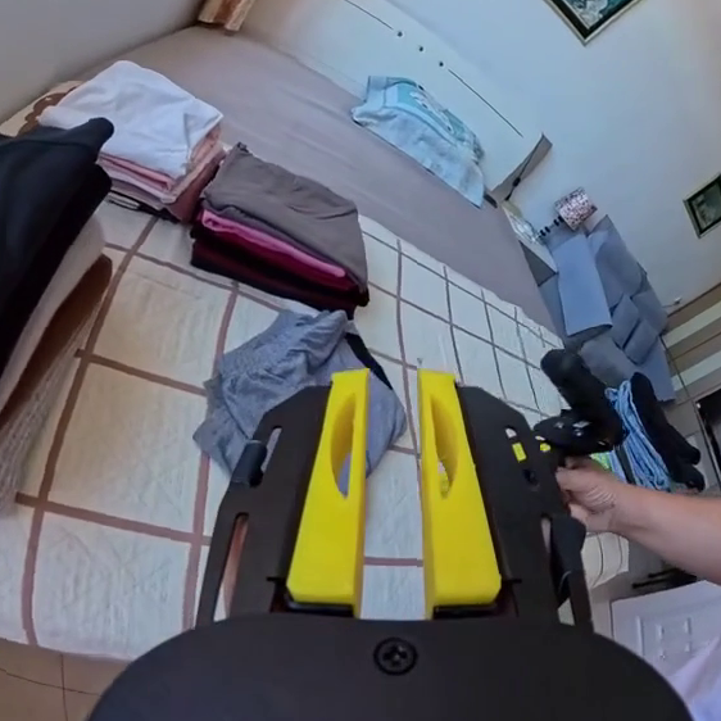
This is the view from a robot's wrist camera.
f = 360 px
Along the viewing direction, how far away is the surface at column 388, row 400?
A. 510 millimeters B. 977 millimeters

A.

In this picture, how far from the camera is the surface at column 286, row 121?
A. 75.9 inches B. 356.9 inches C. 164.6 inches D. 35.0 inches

D.

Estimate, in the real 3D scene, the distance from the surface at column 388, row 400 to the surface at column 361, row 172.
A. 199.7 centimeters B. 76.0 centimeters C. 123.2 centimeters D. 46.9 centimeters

B.

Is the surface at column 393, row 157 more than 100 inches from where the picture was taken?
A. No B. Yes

A.

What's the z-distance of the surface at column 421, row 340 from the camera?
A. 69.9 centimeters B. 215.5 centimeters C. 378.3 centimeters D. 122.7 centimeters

A.

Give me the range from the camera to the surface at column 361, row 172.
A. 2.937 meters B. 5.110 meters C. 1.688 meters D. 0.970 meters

D.

